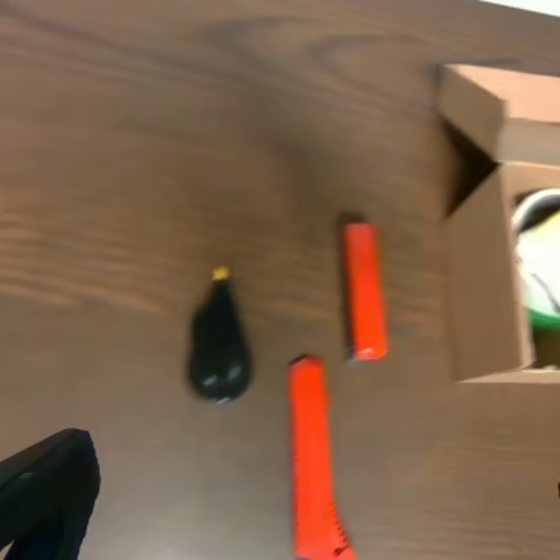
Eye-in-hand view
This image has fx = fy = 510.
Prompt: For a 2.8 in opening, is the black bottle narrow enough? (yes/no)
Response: yes

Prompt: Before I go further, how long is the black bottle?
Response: 3.8 in

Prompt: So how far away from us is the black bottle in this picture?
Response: 13.3 in

